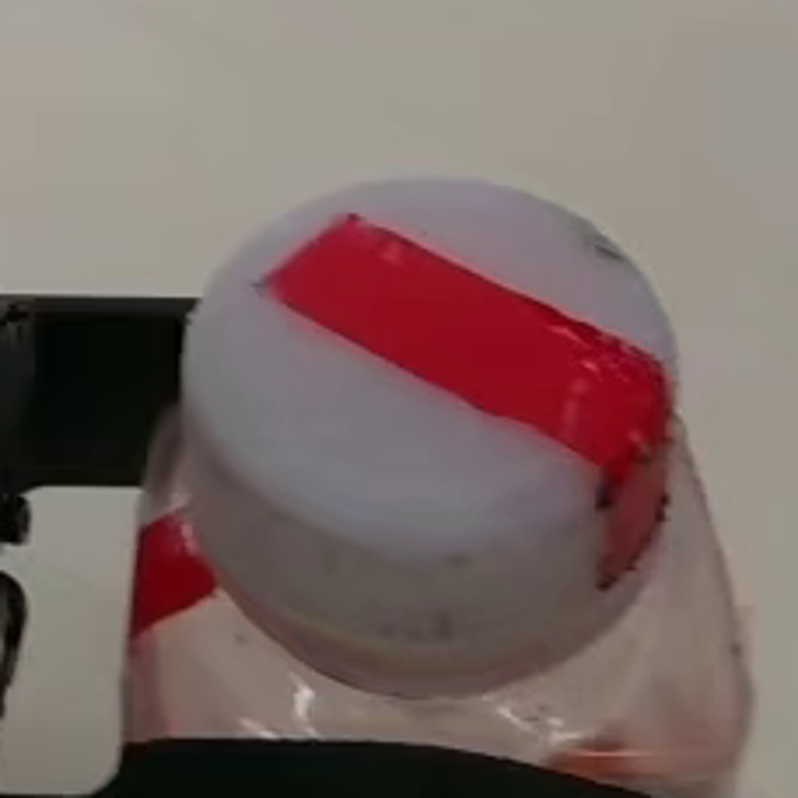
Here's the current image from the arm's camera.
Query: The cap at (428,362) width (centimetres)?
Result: 3.3 cm
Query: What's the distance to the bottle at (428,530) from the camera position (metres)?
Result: 0.089 m
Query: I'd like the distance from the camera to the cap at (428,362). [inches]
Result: 3.8 in
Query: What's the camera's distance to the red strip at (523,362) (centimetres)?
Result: 9.5 cm
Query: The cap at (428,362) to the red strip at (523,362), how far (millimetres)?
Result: 6 mm
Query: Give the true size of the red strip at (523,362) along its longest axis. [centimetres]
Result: 2.9 cm
